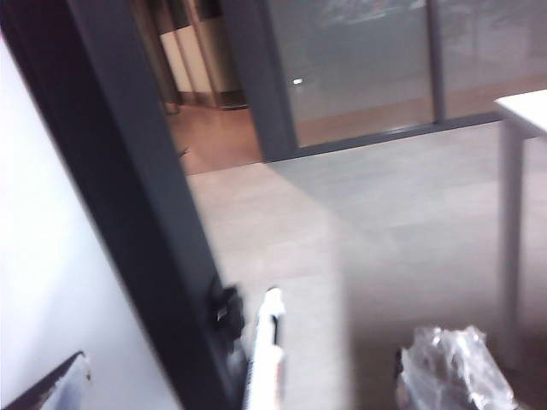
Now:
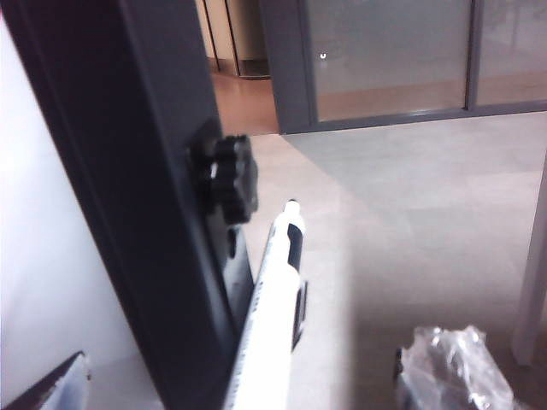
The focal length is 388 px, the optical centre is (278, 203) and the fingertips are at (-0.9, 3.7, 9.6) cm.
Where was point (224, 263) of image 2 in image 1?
[227, 358]
